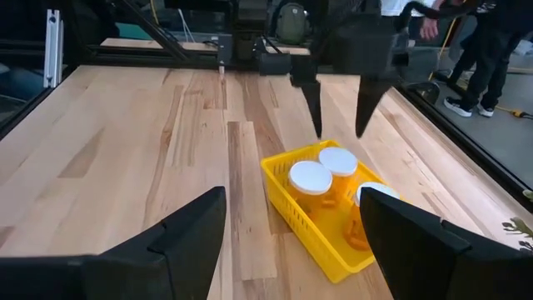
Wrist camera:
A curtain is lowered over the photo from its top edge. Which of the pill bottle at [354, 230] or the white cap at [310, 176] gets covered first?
the white cap

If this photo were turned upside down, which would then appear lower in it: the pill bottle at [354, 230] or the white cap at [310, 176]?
the white cap

